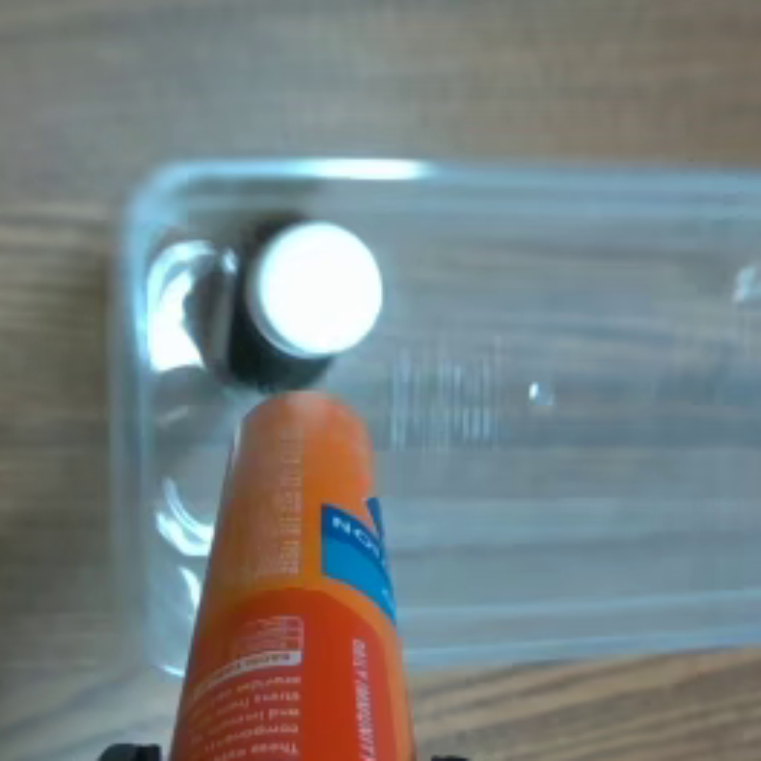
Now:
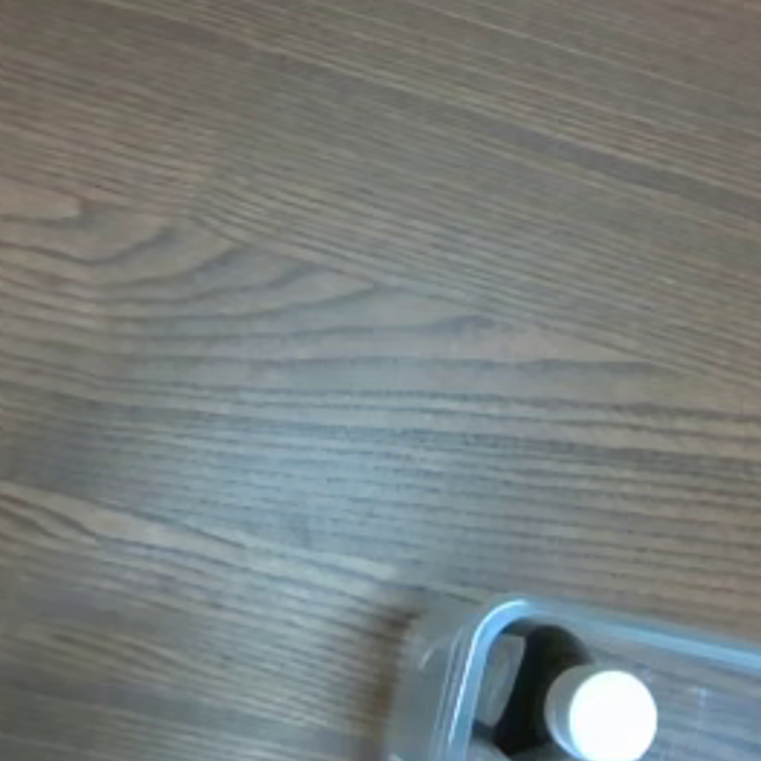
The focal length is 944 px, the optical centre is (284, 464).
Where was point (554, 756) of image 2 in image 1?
[291, 368]
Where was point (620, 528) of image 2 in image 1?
[389, 95]
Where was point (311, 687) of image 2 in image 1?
[39, 374]
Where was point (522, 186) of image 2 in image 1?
out of view
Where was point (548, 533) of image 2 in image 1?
[297, 121]
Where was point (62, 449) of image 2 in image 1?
out of view
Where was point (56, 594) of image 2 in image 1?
out of view
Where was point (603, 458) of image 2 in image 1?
[350, 8]
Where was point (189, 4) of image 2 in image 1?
out of view
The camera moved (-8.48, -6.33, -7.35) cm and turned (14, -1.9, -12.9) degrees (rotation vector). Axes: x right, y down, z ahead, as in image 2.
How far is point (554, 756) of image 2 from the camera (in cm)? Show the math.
In image 1: (291, 368)
Lens distortion: small
With the camera's turn undone = (291, 368) rotated by (-14, 1.9, 12.9) degrees = (318, 606)
Disparity in x = 318 - 554 = -236 px
Pixels from centre = 318 - 284 = 34 px
Depth = (focal length · move right - pixels from centre · move ahead) / disparity = (944 · (-8.48) - 34 · (-7.35)) / (-236) = (-8005.12 - (-249.9)) / (-236) = -7755.22 / (-236) = 32.9 cm
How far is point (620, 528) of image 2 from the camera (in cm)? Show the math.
In image 1: (389, 95)
Lens distortion: small
With the camera's turn undone = (389, 95) rotated by (-14, 1.9, 12.9) degrees = (464, 373)
Disparity in x = 464 - 620 = -156 px
Pixels from centre = 464 - 284 = 180 px
Depth = (focal length · move right - pixels from centre · move ahead) / disparity = (944 · (-8.48) - 180 · (-7.35)) / (-156) = (-8005.12 - (-1323)) / (-156) = -6682.12 / (-156) = 42.8 cm
